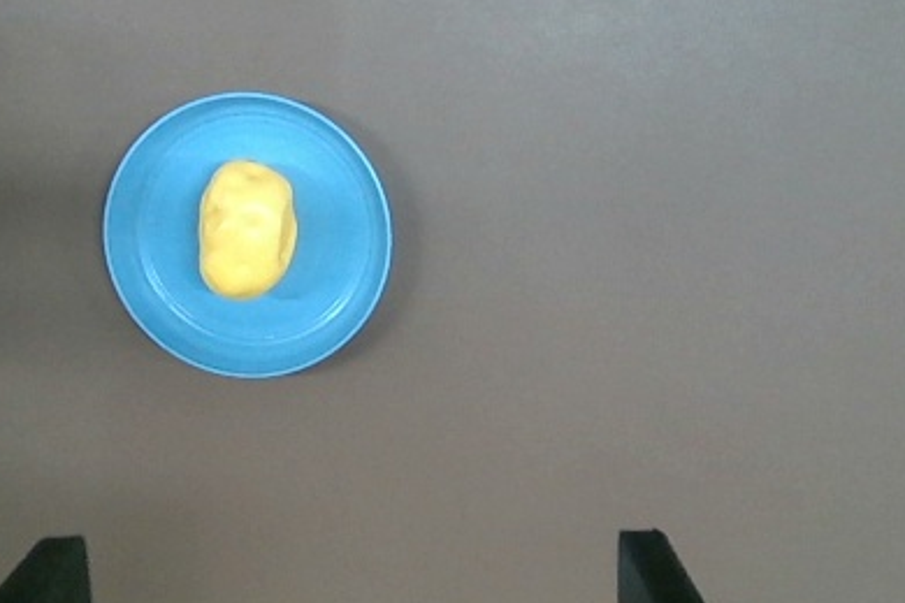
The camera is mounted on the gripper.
Input: Is the potato at pixel (249,230) within a radius of 0.3m around the gripper fingertips?
Output: No
